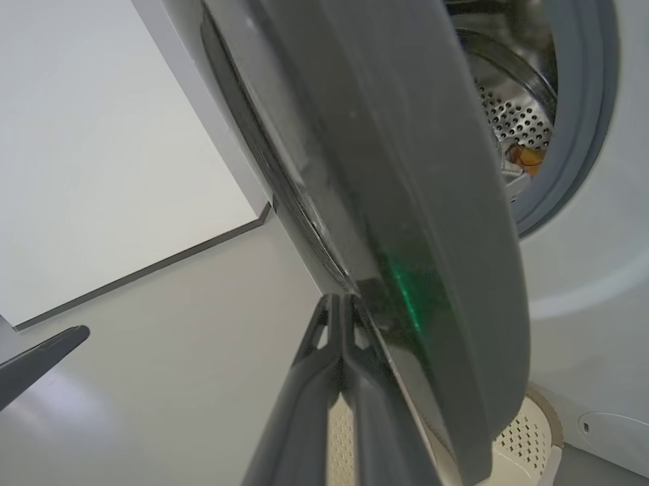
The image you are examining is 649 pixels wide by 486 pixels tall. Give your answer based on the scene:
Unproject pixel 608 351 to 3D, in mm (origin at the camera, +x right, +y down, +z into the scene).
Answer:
(236, 91, 276)

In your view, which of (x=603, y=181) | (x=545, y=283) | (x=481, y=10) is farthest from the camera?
(x=481, y=10)

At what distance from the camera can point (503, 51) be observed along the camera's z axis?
0.489 m

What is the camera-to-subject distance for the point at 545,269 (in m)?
0.291

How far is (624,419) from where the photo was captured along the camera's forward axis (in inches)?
12.04

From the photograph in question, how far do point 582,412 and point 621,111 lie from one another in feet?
1.001

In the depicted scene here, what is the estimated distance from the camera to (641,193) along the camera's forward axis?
0.207 m

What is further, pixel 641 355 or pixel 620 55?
pixel 641 355

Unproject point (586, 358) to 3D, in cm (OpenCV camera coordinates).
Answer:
(23.3, 10.3, 29.6)

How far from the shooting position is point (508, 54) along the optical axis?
1.605 ft

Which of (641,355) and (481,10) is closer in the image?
(641,355)

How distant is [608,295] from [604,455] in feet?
0.791

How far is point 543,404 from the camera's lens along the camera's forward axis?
341 mm

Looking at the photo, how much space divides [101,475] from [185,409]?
194mm

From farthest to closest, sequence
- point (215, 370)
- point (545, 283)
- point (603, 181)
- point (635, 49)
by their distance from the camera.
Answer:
point (215, 370)
point (545, 283)
point (603, 181)
point (635, 49)

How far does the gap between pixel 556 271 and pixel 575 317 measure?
4.0 cm

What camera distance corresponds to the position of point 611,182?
0.219m

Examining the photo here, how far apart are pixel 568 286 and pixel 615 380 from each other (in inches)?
3.92

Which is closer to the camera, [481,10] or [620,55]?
[620,55]

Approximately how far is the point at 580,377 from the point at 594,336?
65 millimetres

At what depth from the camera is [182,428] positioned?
711 mm

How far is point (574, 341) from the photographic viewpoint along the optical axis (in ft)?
0.967

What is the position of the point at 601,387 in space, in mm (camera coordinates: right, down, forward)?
(255, 134, 304)
